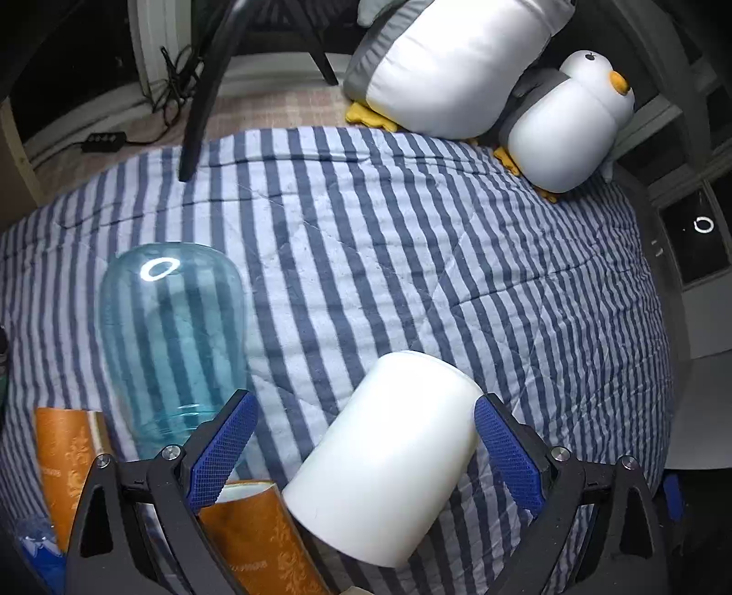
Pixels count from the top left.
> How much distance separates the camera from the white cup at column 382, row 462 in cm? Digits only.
10.6
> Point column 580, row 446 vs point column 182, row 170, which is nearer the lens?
point column 182, row 170
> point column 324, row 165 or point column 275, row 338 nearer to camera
point column 275, row 338
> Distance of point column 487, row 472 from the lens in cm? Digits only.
18.6
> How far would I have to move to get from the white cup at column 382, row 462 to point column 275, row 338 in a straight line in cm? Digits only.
9.8
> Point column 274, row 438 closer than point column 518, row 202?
yes
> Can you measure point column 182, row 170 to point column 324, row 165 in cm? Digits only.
11.8
